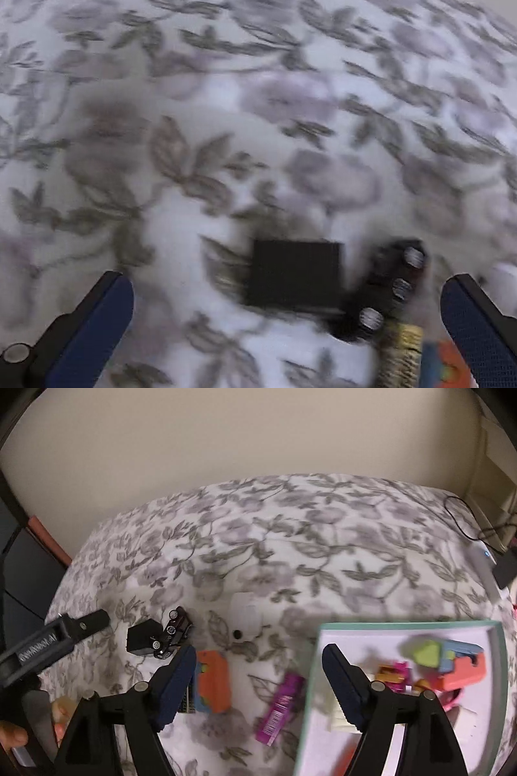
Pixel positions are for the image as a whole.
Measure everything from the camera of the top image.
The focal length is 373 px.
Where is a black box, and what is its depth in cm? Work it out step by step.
Pixel: (296, 279)
Endpoints: (246, 270), (342, 280)
Size in pixels = sqrt((342 - 246)^2 + (280 - 270)^2) = 97 px
True size ≈ 5.0 cm
Depth = focal length * true size / size in pixels = 373 * 5.0 / 97 = 19.2 cm
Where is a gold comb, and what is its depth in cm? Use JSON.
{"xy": [392, 387], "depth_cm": 17.2}
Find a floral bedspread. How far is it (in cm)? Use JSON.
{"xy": [168, 79], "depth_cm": 26.1}
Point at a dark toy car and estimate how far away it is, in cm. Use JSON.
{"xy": [389, 287], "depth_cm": 18.7}
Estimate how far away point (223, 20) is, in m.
0.30
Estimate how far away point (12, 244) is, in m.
0.19
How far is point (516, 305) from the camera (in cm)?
22.0
